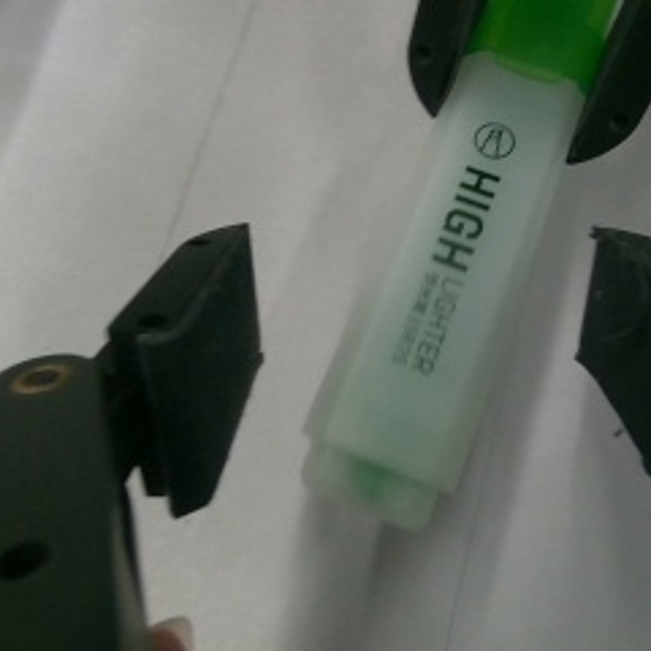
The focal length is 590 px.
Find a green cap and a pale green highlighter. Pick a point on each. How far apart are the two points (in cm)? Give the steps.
Green cap: pixel (543, 33), depth ≈ 10.5 cm
Pale green highlighter: pixel (397, 413), depth ≈ 9.0 cm
Offset in the image plane ≈ 7.1 cm
Depth offset = 10.5 - 9.0 = 1.5 cm
Total distance = √(offset in the image plane² + depth offset²) = √(7.1² + 1.5²) = 7.3 cm
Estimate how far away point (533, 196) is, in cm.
9.9
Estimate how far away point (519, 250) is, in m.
0.097
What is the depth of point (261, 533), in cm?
13.5
